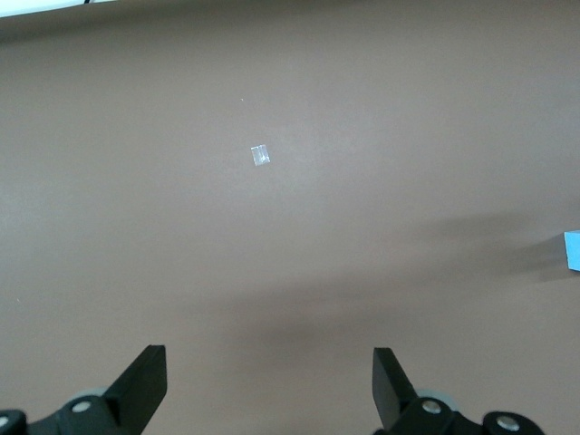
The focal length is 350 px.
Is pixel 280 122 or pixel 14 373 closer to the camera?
pixel 280 122

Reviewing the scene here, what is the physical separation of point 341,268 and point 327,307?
0.222 ft

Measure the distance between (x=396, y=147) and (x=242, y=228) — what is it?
27.8 cm

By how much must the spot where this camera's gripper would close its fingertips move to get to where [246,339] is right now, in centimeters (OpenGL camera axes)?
(-6.6, -13.3, -41.6)

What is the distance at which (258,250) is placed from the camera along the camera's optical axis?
0.572 meters

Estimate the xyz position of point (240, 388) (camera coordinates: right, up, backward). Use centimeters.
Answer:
(-8.7, -27.9, -58.4)

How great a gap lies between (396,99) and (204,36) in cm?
32.1

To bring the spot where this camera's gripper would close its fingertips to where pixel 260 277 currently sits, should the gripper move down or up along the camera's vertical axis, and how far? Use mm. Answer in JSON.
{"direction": "down", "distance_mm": 30}

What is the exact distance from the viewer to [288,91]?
557 mm

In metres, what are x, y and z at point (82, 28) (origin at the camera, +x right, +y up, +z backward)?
(-0.340, 0.311, -0.562)

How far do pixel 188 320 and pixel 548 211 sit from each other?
0.607 meters

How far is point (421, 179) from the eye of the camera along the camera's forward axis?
0.557 m

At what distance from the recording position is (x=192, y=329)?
1.910ft

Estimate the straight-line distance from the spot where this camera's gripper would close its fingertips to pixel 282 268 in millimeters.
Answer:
408

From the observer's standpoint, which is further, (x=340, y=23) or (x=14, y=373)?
(x=14, y=373)

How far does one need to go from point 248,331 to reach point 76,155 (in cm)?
40.5

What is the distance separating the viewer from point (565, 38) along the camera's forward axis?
538 mm

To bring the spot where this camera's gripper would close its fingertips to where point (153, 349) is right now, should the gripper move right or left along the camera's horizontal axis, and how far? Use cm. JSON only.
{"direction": "left", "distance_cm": 4.7}

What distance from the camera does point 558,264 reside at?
557 millimetres

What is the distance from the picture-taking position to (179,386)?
58.7 cm

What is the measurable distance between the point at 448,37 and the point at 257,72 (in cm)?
30.3

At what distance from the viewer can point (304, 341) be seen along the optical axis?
0.577 m

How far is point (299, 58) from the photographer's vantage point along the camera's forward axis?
1.815 feet

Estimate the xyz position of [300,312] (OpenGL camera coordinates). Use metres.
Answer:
(0.012, -0.148, -0.574)
